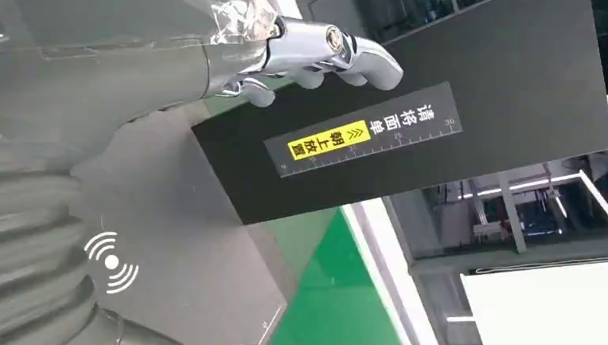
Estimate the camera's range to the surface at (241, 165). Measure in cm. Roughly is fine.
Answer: 42 cm
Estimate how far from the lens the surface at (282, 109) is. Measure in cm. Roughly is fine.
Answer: 37 cm
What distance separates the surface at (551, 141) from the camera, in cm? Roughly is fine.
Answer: 28 cm
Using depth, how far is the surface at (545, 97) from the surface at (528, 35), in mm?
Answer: 52 mm
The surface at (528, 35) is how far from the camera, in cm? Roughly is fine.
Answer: 26 cm
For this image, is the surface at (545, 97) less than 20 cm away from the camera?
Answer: nope
